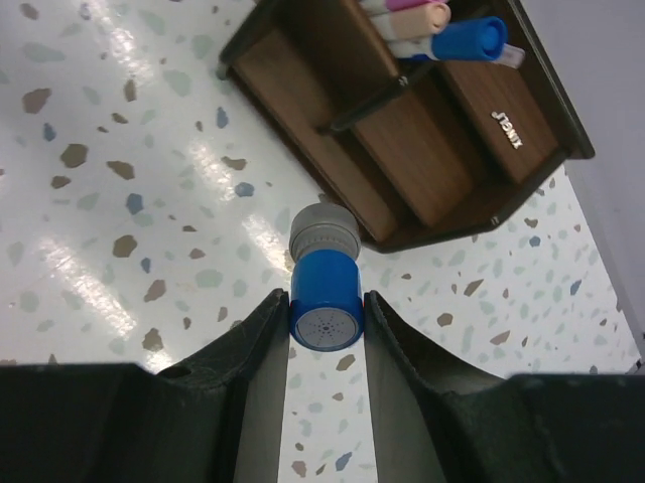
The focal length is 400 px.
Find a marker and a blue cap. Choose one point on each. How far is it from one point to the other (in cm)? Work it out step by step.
Marker: pixel (424, 20), depth ≈ 17.7 cm
Blue cap: pixel (478, 39), depth ≈ 16.1 cm
Offset across the image ≈ 2.5 cm
Depth offset = 17.7 − 16.1 = 1.6 cm
Total distance = √(offset across the image² + depth offset²) = √(2.5² + 1.6²) = 3.0 cm
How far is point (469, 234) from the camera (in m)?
0.26
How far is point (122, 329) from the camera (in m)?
0.30
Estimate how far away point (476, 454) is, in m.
0.04
